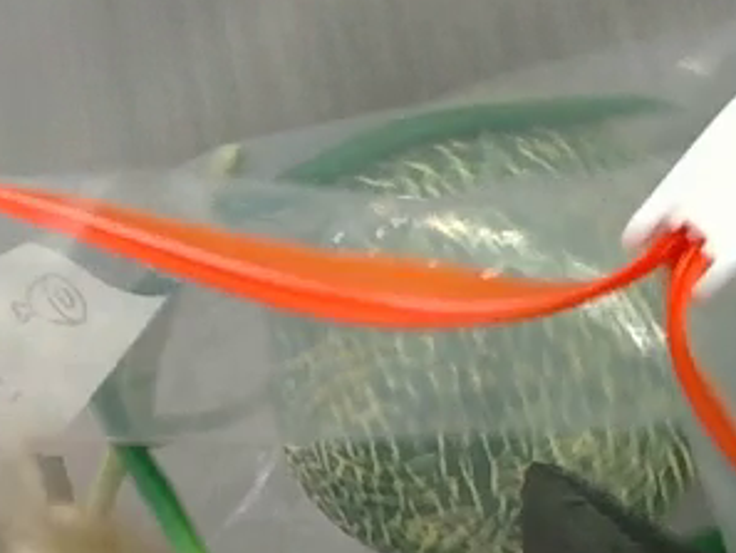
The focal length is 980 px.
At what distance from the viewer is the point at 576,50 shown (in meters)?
0.31

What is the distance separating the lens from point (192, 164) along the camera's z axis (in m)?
0.42

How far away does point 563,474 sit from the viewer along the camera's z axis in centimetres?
13.5

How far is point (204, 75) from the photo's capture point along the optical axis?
0.42 meters

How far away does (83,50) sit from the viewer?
484mm

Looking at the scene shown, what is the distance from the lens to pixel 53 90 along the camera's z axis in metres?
0.50

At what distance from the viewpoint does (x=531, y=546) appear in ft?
0.47

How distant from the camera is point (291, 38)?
1.277 ft

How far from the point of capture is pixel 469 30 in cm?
33.3

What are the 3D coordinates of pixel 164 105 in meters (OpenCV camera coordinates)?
(-0.092, -0.076, 0.442)
